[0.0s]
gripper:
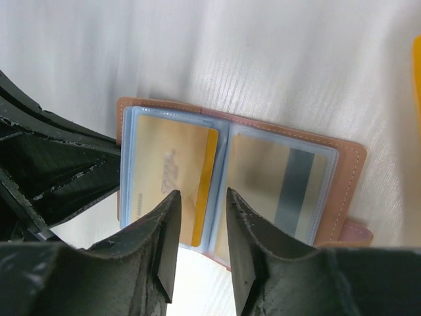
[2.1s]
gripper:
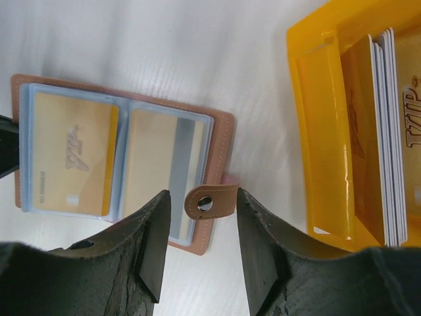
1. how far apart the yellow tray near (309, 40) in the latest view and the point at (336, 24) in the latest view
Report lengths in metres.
Around 0.013m
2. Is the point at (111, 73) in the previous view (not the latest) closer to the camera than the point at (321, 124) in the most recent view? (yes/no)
No
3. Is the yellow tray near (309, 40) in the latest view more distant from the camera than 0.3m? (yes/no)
No
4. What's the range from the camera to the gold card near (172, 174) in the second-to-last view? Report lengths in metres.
Around 0.173m
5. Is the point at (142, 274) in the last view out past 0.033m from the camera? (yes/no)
Yes
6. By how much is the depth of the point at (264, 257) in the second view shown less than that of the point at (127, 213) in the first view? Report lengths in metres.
0.108m
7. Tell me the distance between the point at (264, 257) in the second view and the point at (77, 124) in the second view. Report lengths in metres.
Around 0.156m
